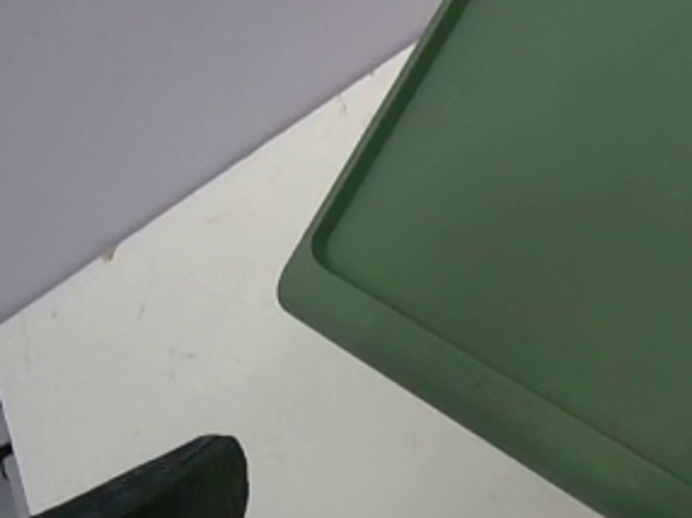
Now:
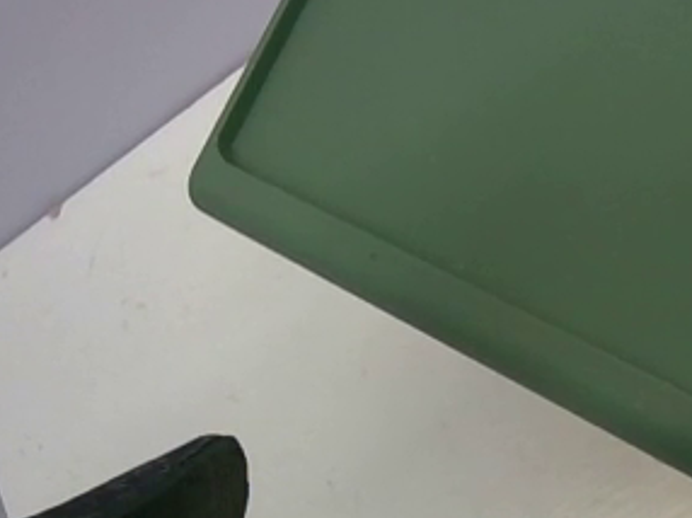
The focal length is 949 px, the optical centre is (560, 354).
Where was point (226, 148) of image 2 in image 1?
[319, 249]
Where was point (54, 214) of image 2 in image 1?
[107, 256]
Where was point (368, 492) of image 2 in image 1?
out of view
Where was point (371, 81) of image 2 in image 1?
[472, 187]
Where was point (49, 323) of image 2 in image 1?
[96, 366]
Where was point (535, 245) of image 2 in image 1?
[642, 377]
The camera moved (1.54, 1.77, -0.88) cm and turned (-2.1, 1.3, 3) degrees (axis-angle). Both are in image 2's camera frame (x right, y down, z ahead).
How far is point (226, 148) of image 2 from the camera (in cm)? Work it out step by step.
Match in image 1: (319, 249)
Lens distortion: small
Without the rotation = (319, 249) rotated by (2.1, -1.3, -3) degrees = (289, 226)
Shift in y = 226 - 148 = 78 px
Pixels from centre = 226 - 354 = -128 px
Depth = (focal length * move down - pixels from centre * move ahead) / shift = (949 * 1.77 - (-128) * (-0.88)) / 78 = (1679.73 - 112.64) / 78 = 1567.09 / 78 = 20.1 cm
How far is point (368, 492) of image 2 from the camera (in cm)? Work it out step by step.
Match in image 1: out of view, so can't triangulate
Estimated depth: about 41.8 cm
